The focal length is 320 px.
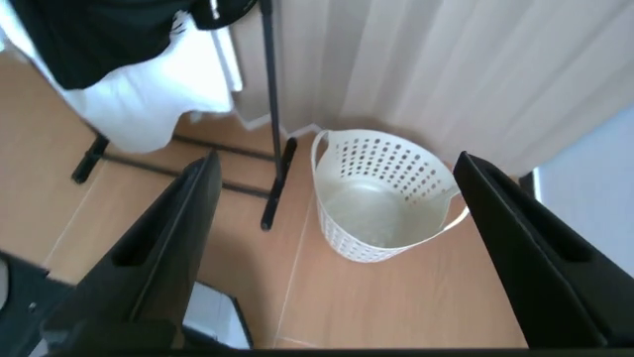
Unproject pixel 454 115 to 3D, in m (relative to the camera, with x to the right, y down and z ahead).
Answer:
(0.500, -0.227, 1.133)

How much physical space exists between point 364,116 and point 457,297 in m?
0.750

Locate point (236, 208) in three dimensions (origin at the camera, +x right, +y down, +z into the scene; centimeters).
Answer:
(-30.1, 11.4, 122.8)

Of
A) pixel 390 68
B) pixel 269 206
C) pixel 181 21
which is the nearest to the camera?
pixel 181 21

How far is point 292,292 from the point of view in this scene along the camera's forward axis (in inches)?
43.47

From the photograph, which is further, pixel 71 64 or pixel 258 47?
pixel 258 47

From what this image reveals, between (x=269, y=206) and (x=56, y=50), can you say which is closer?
(x=56, y=50)

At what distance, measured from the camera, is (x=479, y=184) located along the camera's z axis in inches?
4.32

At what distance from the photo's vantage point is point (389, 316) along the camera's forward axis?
1.093 metres

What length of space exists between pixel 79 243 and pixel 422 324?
4.088 ft

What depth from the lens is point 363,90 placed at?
3.592 feet

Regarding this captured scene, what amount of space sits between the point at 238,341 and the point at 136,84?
2.271 ft

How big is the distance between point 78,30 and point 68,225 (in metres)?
0.899

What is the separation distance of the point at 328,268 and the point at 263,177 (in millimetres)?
443

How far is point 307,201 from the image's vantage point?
4.152 feet

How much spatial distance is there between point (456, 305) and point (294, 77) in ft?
3.237

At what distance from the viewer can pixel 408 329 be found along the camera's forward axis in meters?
1.079

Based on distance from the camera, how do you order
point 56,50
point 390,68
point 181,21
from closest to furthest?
point 56,50 → point 181,21 → point 390,68

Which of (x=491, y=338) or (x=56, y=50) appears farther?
(x=491, y=338)

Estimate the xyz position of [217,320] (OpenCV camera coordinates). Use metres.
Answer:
(-0.247, 0.360, 0.807)

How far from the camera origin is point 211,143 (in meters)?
1.323

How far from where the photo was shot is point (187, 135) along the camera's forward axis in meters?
1.346

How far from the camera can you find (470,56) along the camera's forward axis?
890 millimetres
